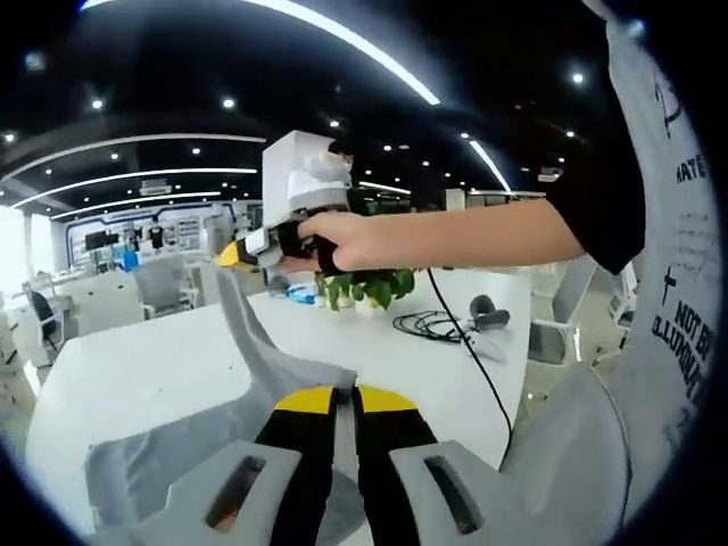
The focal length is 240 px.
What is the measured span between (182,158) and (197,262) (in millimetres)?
2965

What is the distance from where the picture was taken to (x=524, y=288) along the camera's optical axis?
1171 millimetres

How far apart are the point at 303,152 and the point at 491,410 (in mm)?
3782

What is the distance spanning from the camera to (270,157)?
3716 millimetres

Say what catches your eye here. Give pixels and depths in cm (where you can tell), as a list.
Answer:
- white table (138, 364)
- coiled black cable (438, 323)
- green plant (369, 283): 79.4 cm
- blue packet (302, 294): 106.6 cm
- grey towel (270, 355)

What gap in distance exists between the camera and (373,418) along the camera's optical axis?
0.266 ft

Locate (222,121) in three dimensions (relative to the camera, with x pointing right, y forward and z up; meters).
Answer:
(-2.030, 2.682, 2.365)

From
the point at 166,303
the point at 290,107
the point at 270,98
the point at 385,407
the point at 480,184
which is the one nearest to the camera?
the point at 385,407

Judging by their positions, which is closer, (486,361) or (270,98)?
(486,361)

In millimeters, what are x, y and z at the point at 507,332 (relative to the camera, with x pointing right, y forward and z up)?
(502, 667, -185)

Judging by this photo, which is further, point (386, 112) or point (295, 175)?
point (386, 112)

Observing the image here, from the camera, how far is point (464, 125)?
3.138 meters

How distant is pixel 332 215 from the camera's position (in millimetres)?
245

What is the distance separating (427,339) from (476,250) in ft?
1.770

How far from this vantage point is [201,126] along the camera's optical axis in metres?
2.636

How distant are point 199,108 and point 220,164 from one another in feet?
7.599

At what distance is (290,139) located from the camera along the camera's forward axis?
3.239 meters

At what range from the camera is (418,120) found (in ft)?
10.478
